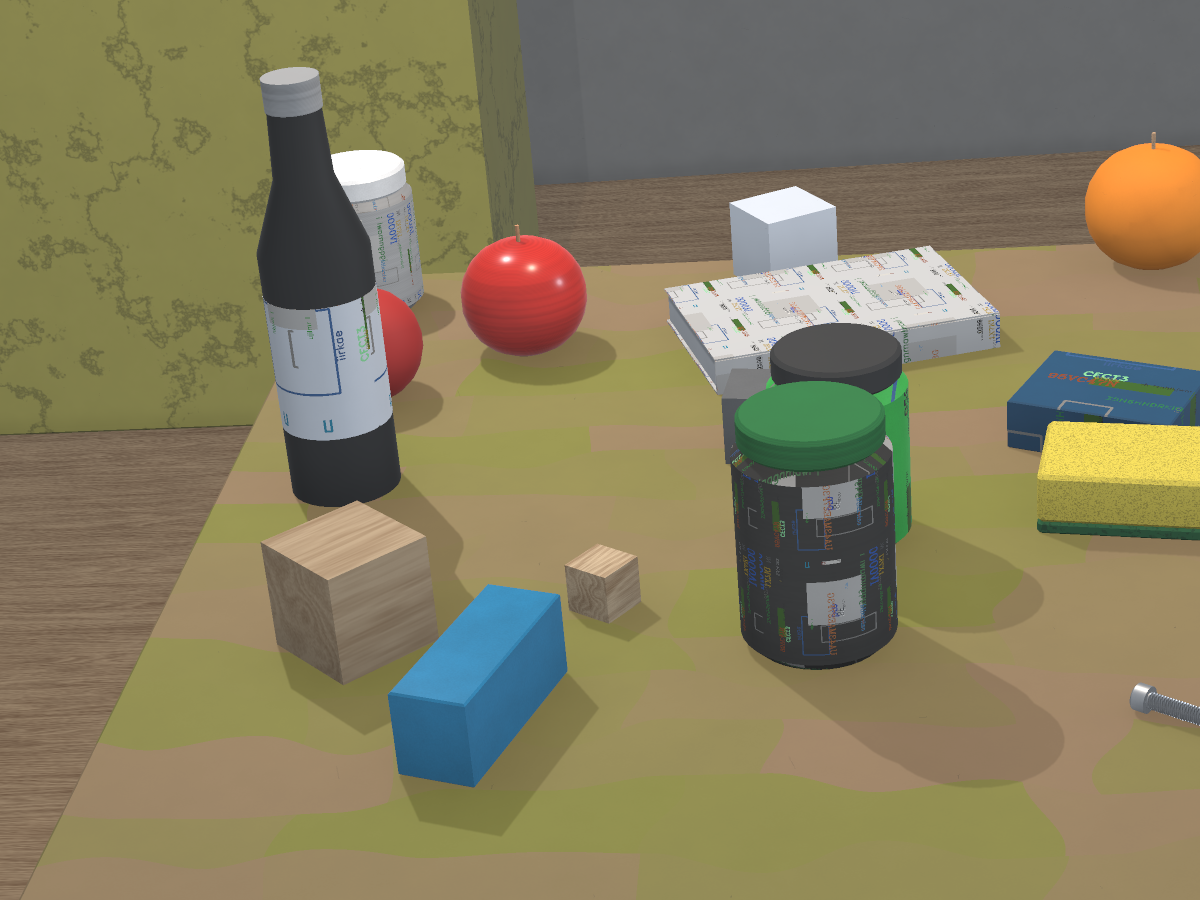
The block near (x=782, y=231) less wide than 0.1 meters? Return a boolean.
true
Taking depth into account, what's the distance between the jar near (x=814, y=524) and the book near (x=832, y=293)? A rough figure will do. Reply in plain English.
Straight-line distance, the jar near (x=814, y=524) to the book near (x=832, y=293): 0.4 meters.
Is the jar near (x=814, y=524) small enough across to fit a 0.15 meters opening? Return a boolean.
true
